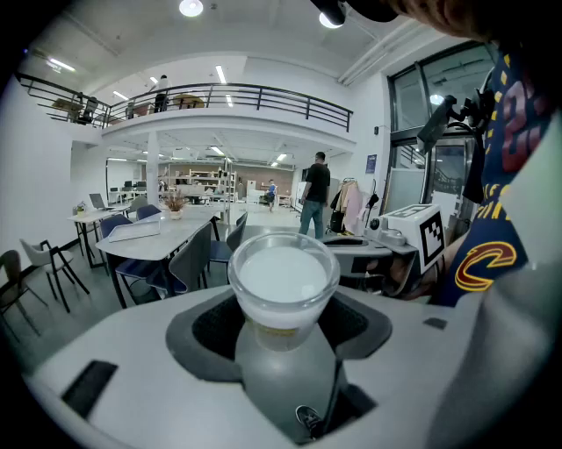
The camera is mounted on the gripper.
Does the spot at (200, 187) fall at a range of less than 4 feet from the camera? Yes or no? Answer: No
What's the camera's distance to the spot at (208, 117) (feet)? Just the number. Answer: 7.8
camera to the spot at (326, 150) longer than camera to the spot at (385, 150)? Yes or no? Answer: Yes
